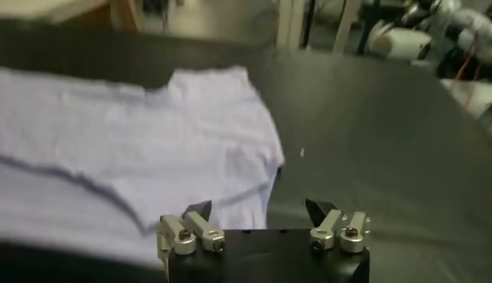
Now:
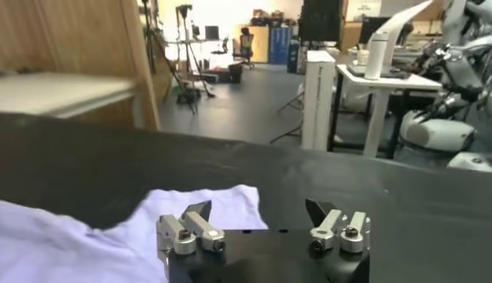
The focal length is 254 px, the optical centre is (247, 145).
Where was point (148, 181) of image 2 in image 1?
[167, 69]
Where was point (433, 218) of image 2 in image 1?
[353, 87]
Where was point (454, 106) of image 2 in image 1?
[415, 16]
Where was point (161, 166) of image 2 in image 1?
[172, 60]
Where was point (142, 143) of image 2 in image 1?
[150, 43]
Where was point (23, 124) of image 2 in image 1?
[30, 27]
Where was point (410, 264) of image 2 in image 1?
[333, 107]
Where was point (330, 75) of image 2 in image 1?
out of view
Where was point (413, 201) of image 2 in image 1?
[345, 79]
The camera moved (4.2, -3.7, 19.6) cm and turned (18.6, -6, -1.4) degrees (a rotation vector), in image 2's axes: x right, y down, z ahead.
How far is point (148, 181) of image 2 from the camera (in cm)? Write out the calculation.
In image 1: (167, 69)
Lens distortion: small
Corrected for the turn = (167, 69) rotated by (-18.6, 6, 1.4) degrees = (199, 153)
Disparity in x = 199 - 148 = 51 px
Pixels from centre = 199 - 247 = -48 px
Depth = (focal length · move right - pixels from centre · move ahead) / disparity = (254 · 4.2 - (-48) · 19.6) / 51 = (1066.8 - (-940.8)) / 51 = 2007.6 / 51 = 39.4 cm
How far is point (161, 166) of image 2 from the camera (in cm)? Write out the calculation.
In image 1: (172, 60)
Lens distortion: small
Corrected for the turn = (172, 60) rotated by (-18.6, 6, 1.4) degrees = (204, 145)
Disparity in x = 204 - 161 = 43 px
Pixels from centre = 204 - 247 = -43 px
Depth = (focal length · move right - pixels from centre · move ahead) / disparity = (254 · 4.2 - (-43) · 19.6) / 43 = (1066.8 - (-842.8)) / 43 = 1909.6 / 43 = 44.4 cm
